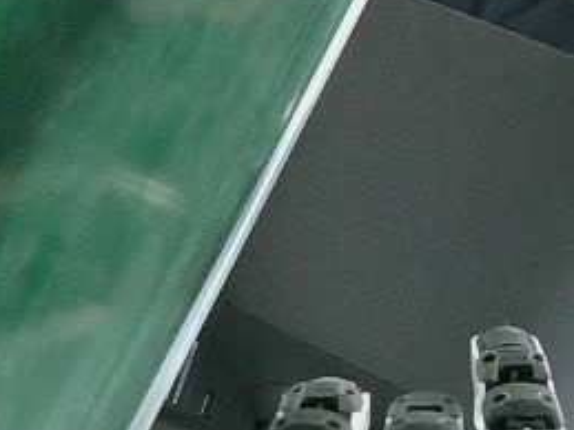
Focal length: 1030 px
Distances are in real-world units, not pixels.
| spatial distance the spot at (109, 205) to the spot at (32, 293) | 18 mm |
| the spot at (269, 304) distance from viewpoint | 623 mm |
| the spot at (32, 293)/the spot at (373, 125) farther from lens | the spot at (373, 125) |
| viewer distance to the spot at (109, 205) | 140 mm |
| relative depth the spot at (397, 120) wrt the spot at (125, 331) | 395 mm |
